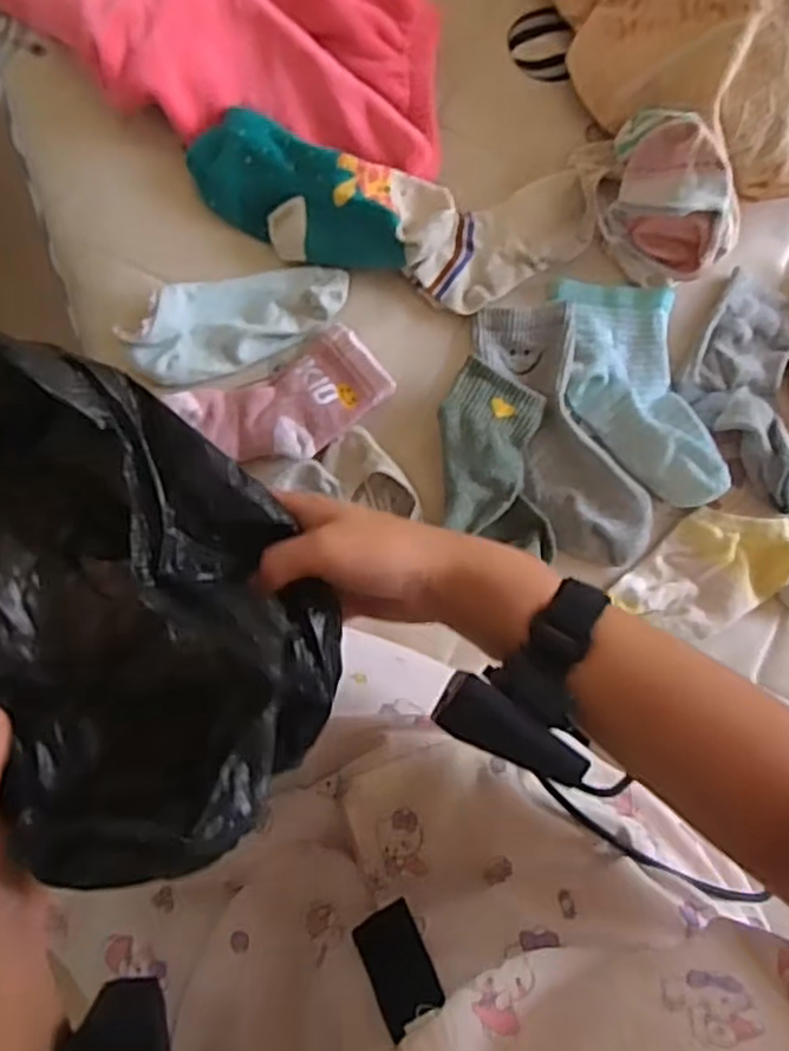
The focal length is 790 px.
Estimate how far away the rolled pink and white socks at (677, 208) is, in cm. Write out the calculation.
Edge pixels: (669, 110), (669, 283)
Actual span ≈ 12.8 cm
Apparent span = 283 − 110 = 173 px
Depth = focal length × actual span / apparent span = 790 × 12.8 / 173 = 58.5 cm
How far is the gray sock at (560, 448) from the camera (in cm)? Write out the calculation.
Edge pixels: (502, 307), (617, 567)
Actual span ≈ 21.2 cm
Apparent span = √((617 − 502)² + (567 − 307)²) = 284 px
Depth = focal length × actual span / apparent span = 790 × 21.2 / 284 = 59.0 cm
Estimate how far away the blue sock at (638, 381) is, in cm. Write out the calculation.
Edge pixels: (608, 286), (679, 508)
Actual span ≈ 17.5 cm
Apparent span = √((679 − 608)² + (508 − 286)²) = 233 px
Depth = focal length × actual span / apparent span = 790 × 17.5 / 233 = 59.3 cm
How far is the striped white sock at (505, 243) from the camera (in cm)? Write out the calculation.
Edge pixels: (398, 232), (594, 232)
Actual span ≈ 15.0 cm
Apparent span = 594 − 398 = 196 px
Depth = focal length × actual span / apparent span = 790 × 15.0 / 196 = 60.5 cm
